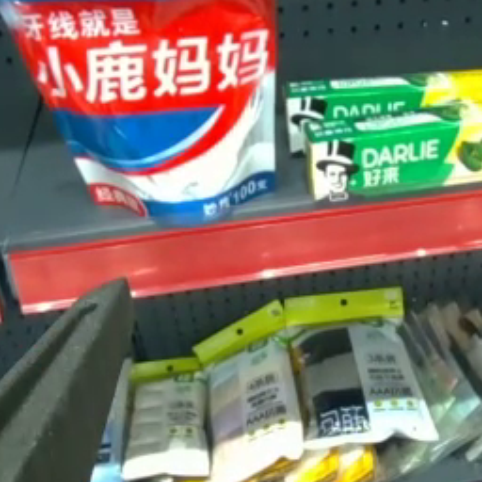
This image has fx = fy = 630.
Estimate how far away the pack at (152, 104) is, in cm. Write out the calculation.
True span ~ 13.1 cm
Edge pixels: (46, 104), (272, 104)
Span in the image = 272 - 46 = 226 px
Depth = focal length * true span / span in the image = 630 * 13.1 / 226 = 36.5 cm
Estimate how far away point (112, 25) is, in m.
0.33
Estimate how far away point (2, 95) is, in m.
0.56
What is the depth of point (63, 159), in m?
0.47
